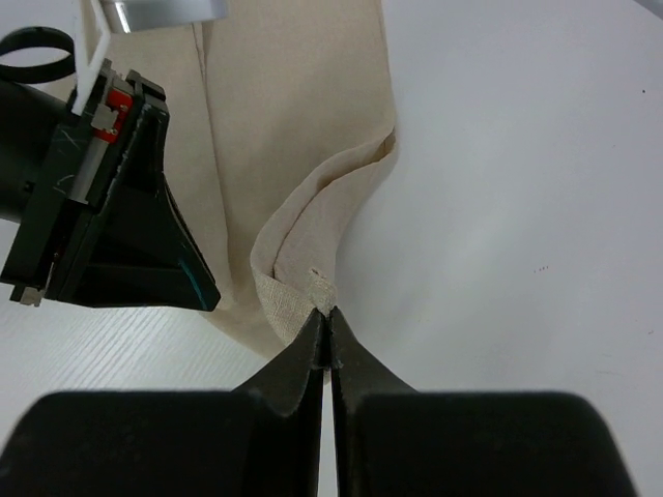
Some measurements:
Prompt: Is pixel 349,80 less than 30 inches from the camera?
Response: Yes.

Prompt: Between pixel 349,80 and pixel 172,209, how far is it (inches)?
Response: 8.4

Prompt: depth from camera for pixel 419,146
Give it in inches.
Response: 13.4

